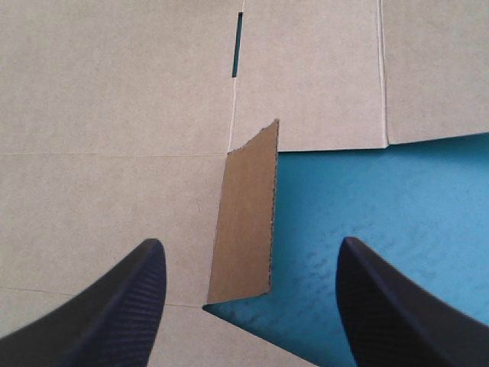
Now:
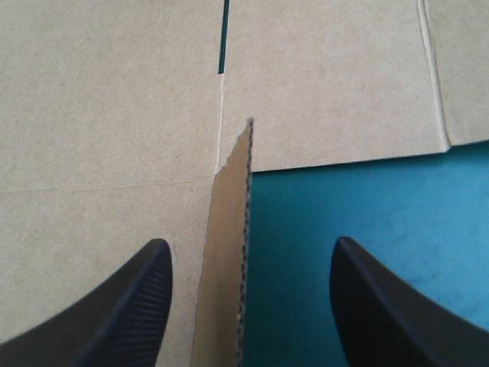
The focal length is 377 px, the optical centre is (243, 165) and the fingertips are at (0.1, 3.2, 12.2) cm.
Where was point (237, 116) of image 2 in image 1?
[245, 111]
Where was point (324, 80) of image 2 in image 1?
[310, 92]
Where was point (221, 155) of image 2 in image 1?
[233, 138]
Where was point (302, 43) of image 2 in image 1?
[296, 62]
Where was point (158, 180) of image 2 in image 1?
[183, 152]
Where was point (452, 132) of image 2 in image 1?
[391, 136]
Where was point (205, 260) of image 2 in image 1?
[221, 210]
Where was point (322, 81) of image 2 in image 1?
[309, 92]
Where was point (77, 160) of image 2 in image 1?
[114, 132]
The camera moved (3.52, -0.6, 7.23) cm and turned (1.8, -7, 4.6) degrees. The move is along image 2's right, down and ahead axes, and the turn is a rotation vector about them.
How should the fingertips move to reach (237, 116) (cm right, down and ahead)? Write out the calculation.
Match in image 1: (245, 111)
Lens distortion: small
Without the rotation = (245, 111) rotated by (-1.8, 7, -4.6) degrees = (287, 121)
Parallax in x = 287 − 237 = 50 px
Pixels from centre = 287 − 243 = 44 px
Depth = (focal length × move right − pixels from centre × move ahead) ÷ parallax = (377 × 3.52 − 44 × 7.23) ÷ 50 = (1327.04 − 318.12) ÷ 50 = 1008.92 ÷ 50 = 20.2 cm
Right of the camera = (x − centre x) × depth ÷ focal length = (237 − 243) × 20.2 ÷ 377 = -0.3 cm
Down from the camera = (y − centre y) × depth ÷ focal length = (116 − 165) × 20.2 ÷ 377 = -2.6 cm
From the fingertips = (right, down, depth) − fingertips = (-0.3, -2.6, 20.2) − (0.1, 3.2, 12.2) = (-0.4, -5.8, 8.0) cm
Is that point where the fingertips would close? no
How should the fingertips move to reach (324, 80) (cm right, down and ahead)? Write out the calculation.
Match in image 1: (310, 92)
Lens distortion: small
Without the rotation = (310, 92) rotated by (-1.8, 7, -4.6) degrees = (352, 95)
Parallax in x = 352 − 324 = 28 px
Pixels from centre = 352 − 243 = 109 px
Depth = (focal length × move right − pixels from centre × move ahead) ÷ parallax = (377 × 3.52 − 109 × 7.23) ÷ 28 = (1327.04 − 788.07) ÷ 28 = 538.97 ÷ 28 = 19.2 cm
Right of the camera = (x − centre x) × depth ÷ focal length = (324 − 243) × 19.2 ÷ 377 = 4.1 cm
Down from the camera = (y − centre y) × depth ÷ focal length = (80 − 165) × 19.2 ÷ 377 = -4.3 cm
From the fingertips = (right, down, depth) − fingertips = (4.1, -4.3, 19.2) − (0.1, 3.2, 12.2) = (4.0, -7.5, 7.0) cm
Is that point where the fingertips would close? no
